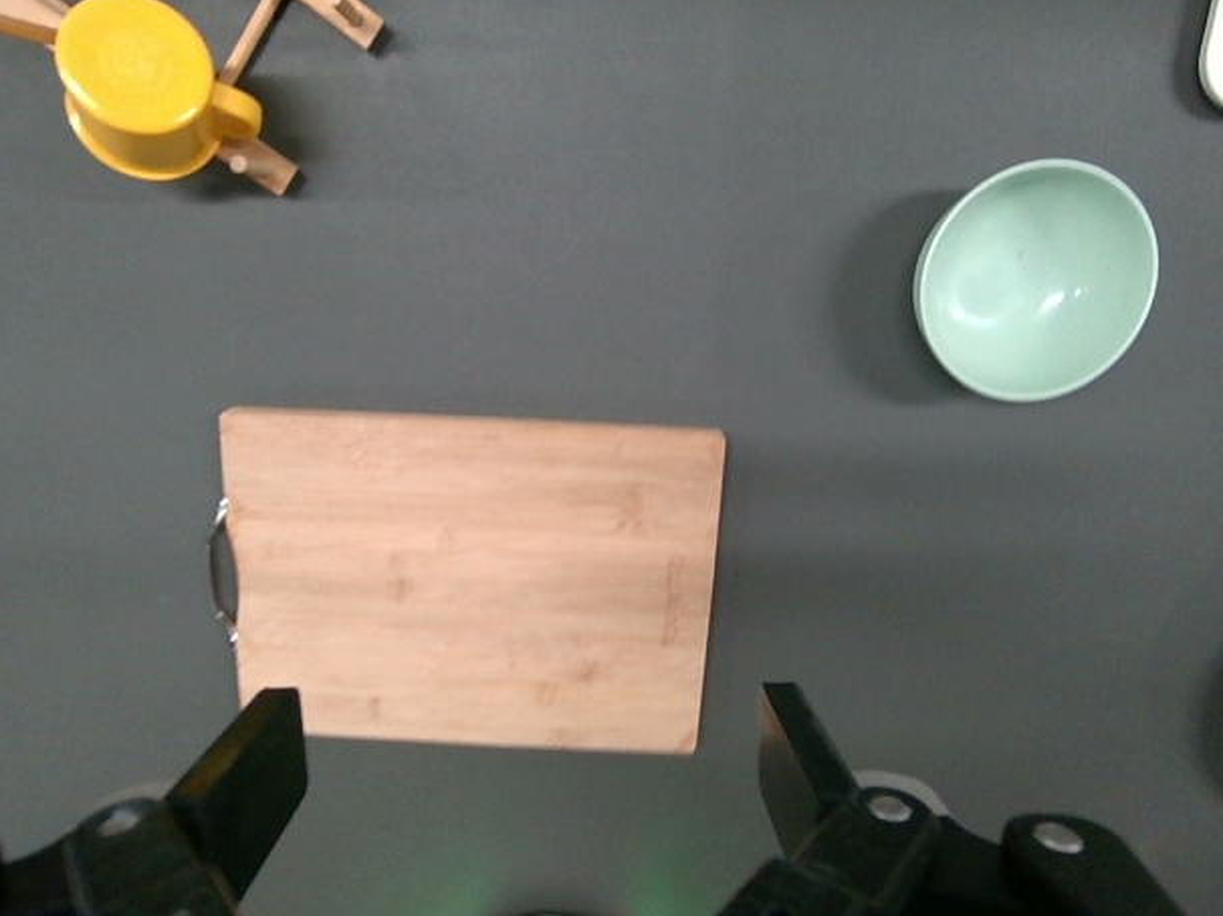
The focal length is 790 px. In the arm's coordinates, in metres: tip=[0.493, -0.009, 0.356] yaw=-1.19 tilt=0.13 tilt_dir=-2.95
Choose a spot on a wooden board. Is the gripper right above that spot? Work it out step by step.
Wooden board: pixel (467, 582)
Where the gripper would land: (581, 415)
Offset right in the picture ≈ -0.080 m
Offset up in the picture ≈ -0.113 m
Picture right, in the arm's axes = (cos(yaw), sin(yaw)) = (cos(-1.19), sin(-1.19)) = (0.372, -0.928)
Picture up, in the arm's axes = (-sin(yaw), cos(yaw)) = (0.928, 0.372)
Move = offset right × picture right + offset up × picture up = -0.080 × (0.372, -0.928) + (-0.113) × (0.928, 0.372) = (-0.135, 0.032) m
Goal = tip + move = (0.493, -0.009) + (-0.135, 0.032) = (0.358, 0.023) m
Length of the move = √((-0.135)² + 0.032²) = 0.139 m
Lined up (within 0.02 m)? 0.139 ≥ 0.02, so no
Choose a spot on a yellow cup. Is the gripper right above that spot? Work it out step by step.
Yellow cup: pixel (148, 107)
Where the gripper would land: (581, 415)
Offset right in the picture ≈ -0.205 m
Offset up in the picture ≈ 0.176 m
Picture right, in the arm's axes = (cos(yaw), sin(yaw)) = (cos(-1.19), sin(-1.19)) = (0.372, -0.928)
Picture up, in the arm's axes = (-sin(yaw), cos(yaw)) = (0.928, 0.372)
Move = offset right × picture right + offset up × picture up = -0.205 × (0.372, -0.928) + 0.176 × (0.928, 0.372) = (0.087, 0.256) m
Goal = tip + move = (0.493, -0.009) + (0.087, 0.256) = (0.580, 0.247) m
Length of the move = √(0.087² + 0.256²) = 0.270 m
Lined up (within 0.02 m)? 0.270 ≥ 0.02, so no
